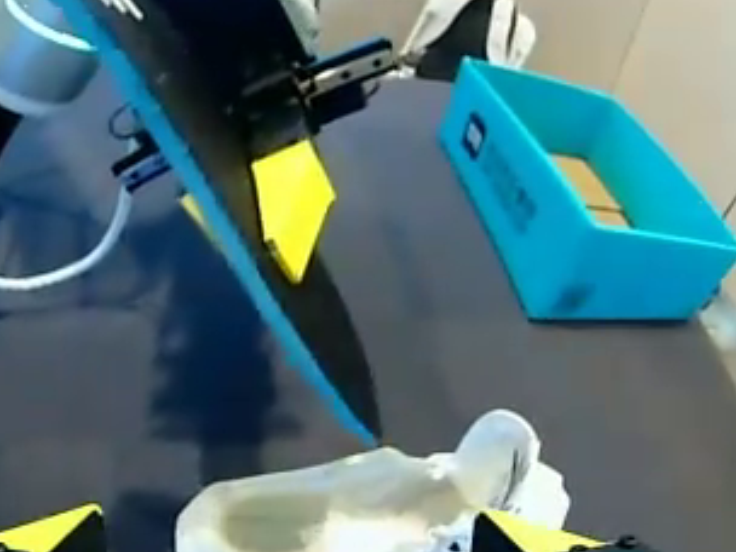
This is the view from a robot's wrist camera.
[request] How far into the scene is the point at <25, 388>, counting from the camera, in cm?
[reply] roughly 35.5 cm
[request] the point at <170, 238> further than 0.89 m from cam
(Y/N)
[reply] N
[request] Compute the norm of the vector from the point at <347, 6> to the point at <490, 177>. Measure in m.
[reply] roughly 1.519 m
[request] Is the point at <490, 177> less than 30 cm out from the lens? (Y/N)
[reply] N
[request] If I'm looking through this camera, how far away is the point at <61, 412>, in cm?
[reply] roughly 35.1 cm
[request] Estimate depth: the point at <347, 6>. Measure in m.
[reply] roughly 1.807 m
